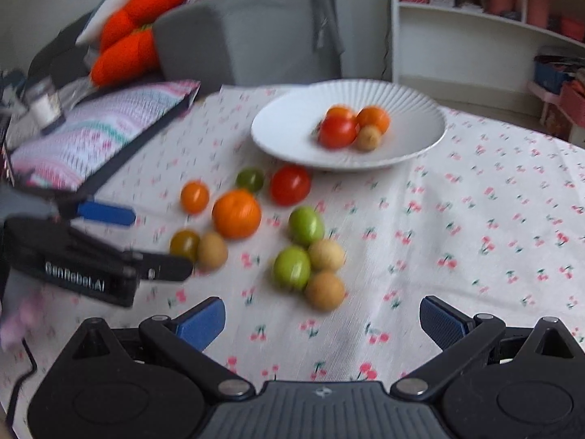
If the small round tan-yellow fruit at (325, 290) were put where the small round brown fruit at (368, 139) is and the small round brown fruit at (368, 139) where the small round tan-yellow fruit at (325, 290) is, would the small round brown fruit at (368, 139) be moving toward the camera?
Answer: yes
Scanning this photo from top to bottom, which of the red tomato at (292, 180) or the small round tan-yellow fruit at (325, 290) do you reach last?
Answer: the small round tan-yellow fruit
If the image is revealed gradually from the bottom up, which of the small round brown fruit at (368, 139) or the small round tan-yellow fruit at (325, 290) appears last?
Answer: the small round brown fruit
If the small round tan-yellow fruit at (325, 290) and the small round brown fruit at (368, 139) were towed in a line straight toward the camera, would the small round brown fruit at (368, 139) be in front?
Answer: no
